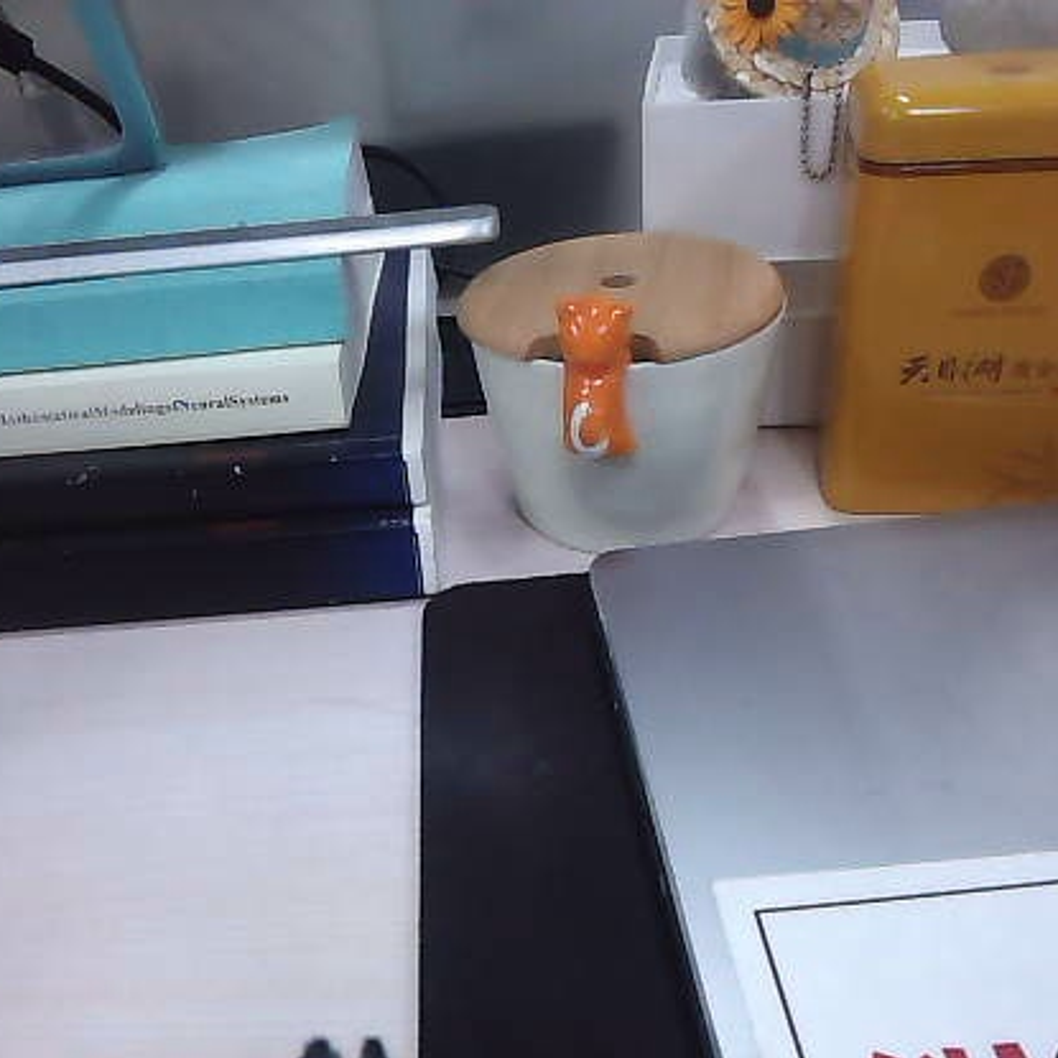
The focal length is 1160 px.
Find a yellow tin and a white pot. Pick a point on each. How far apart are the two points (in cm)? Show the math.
Yellow tin: pixel (1003, 268), depth: about 33.2 cm
White pot: pixel (618, 396), depth: about 33.8 cm
Offset across the image: about 11.4 cm
Depth offset = 33.8 - 33.2 = 0.6 cm
Distance = sqrt(offset across the image^2 + depth offset^2) = sqrt(11.4^2 + 0.6^2) = 11.4 cm
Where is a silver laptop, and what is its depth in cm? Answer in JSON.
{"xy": [911, 689], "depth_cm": 29.9}
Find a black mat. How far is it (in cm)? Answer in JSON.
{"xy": [518, 893], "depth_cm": 27.9}
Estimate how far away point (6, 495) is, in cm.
37.6
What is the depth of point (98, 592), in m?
0.380
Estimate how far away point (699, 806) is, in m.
0.271
